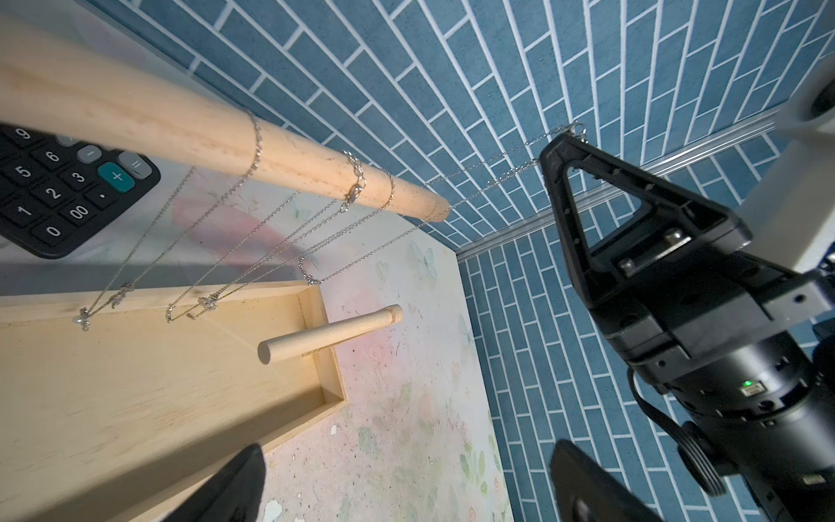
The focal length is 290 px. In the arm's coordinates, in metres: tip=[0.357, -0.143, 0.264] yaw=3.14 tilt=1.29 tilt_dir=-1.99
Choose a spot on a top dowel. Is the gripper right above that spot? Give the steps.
Top dowel: at (74, 93)
Spot straight below the gripper: (135, 474)
Gap right in the picture: about -0.103 m
Gap up in the picture: about 0.049 m
Picture right, in the arm's axes = (cos(yaw), sin(yaw)) = (cos(3.14), sin(3.14)) = (-1.000, 0.002)
Picture up, in the arm's axes = (-sin(yaw), cos(yaw)) = (-0.002, -1.000)
Move = gap right * picture right + gap up * picture up = -0.103 * (-1.000, 0.002) + 0.049 * (-0.002, -1.000) = (0.103, -0.049) m
Goal = tip + move = (0.357, -0.143) + (0.103, -0.049) = (0.460, -0.192) m
Distance to move = sqrt(0.103^2 + (-0.049)^2) = 0.114 m
Lined up (within 0.02 m)? 0.114 >= 0.02, so no
